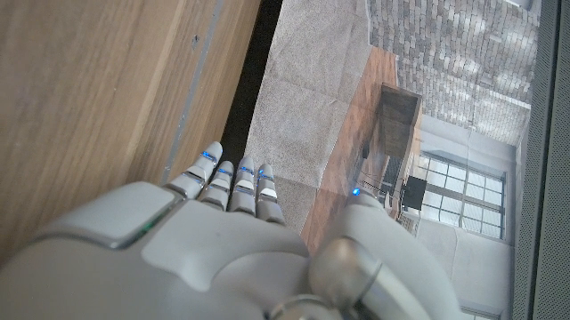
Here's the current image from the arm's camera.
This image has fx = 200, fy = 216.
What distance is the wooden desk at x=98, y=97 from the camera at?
127 millimetres
